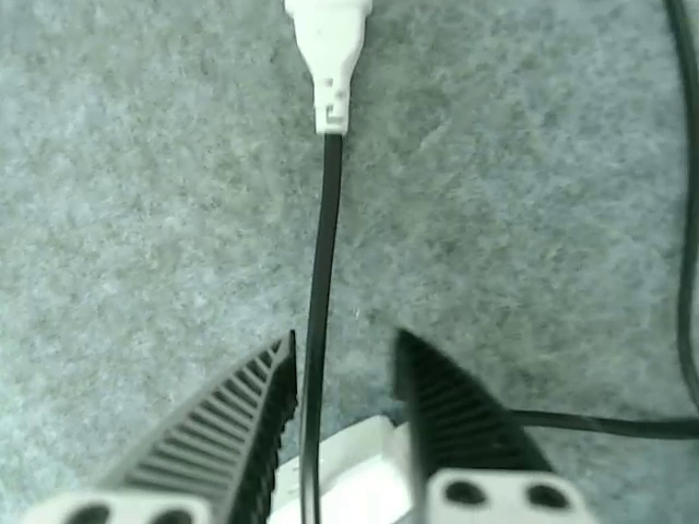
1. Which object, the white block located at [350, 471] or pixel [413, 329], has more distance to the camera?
pixel [413, 329]
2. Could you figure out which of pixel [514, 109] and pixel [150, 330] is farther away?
pixel [150, 330]
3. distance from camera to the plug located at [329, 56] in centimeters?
14.1 cm
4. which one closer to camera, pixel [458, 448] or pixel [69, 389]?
pixel [458, 448]
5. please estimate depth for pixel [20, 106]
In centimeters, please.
16.5 cm
